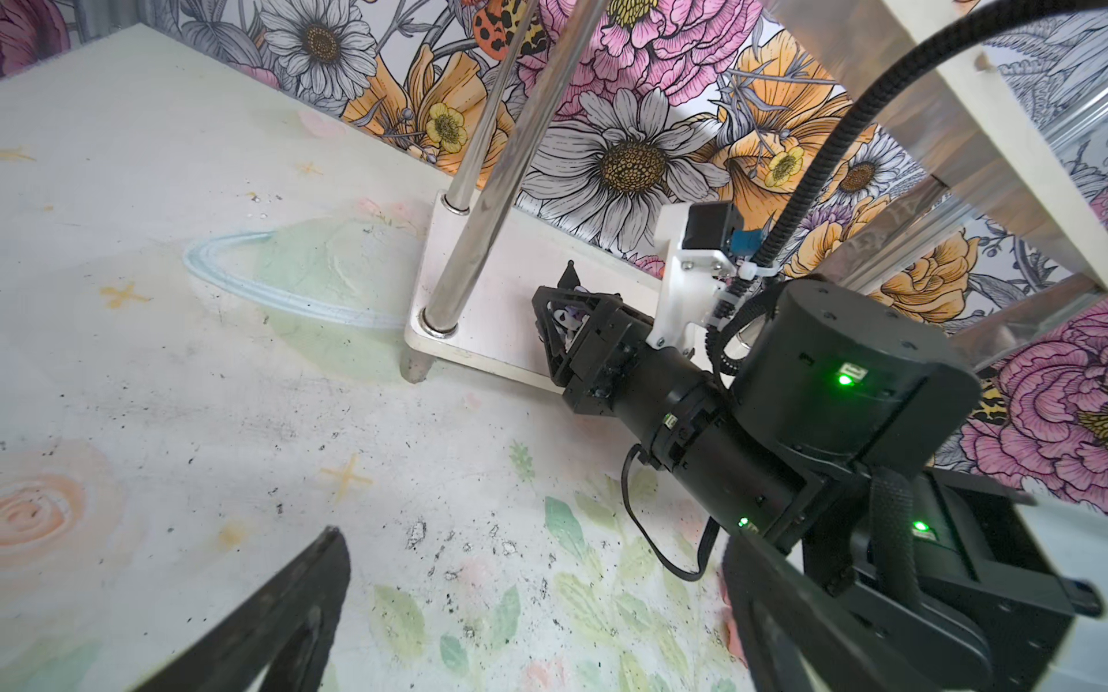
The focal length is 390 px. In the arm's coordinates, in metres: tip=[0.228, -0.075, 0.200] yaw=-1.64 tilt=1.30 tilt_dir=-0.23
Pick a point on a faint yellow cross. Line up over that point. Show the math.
Faint yellow cross: at (344, 474)
Going straight down, the gripper lands at: (360, 671)
Gap right in the picture ≈ -0.041 m
Gap up in the picture ≈ 0.095 m
Picture right, in the arm's axes = (cos(yaw), sin(yaw)) = (cos(-1.64), sin(-1.64)) = (-0.069, -0.998)
Picture up, in the arm's axes = (-sin(yaw), cos(yaw)) = (0.998, -0.069)
Move = gap right * picture right + gap up * picture up = -0.041 * (-0.069, -0.998) + 0.095 * (0.998, -0.069) = (0.098, 0.034) m
New position = tip + move = (0.228, -0.075) + (0.098, 0.034) = (0.326, -0.041) m
Distance to move = sqrt(0.098^2 + 0.034^2) = 0.104 m
Lined up to begin with (within 0.02 m)? 0.104 >= 0.02, so no
